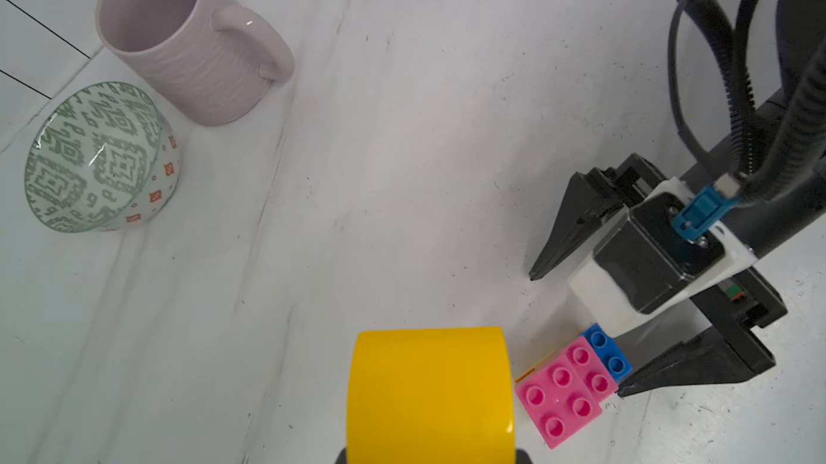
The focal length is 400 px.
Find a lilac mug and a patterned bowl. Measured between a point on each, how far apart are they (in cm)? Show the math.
Lilac mug: at (196, 43), depth ~ 28.7 cm
Patterned bowl: at (101, 166), depth ~ 33.5 cm
Gap in the image plane ~ 13.2 cm
Depth gap = 33.5 - 28.7 = 4.8 cm
Straight-line distance = sqrt(gap in the image plane**2 + depth gap**2) = sqrt(13.2**2 + 4.8**2) = 14.0 cm
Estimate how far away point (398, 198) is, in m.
0.312
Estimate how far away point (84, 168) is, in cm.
32.7
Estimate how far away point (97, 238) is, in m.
0.340
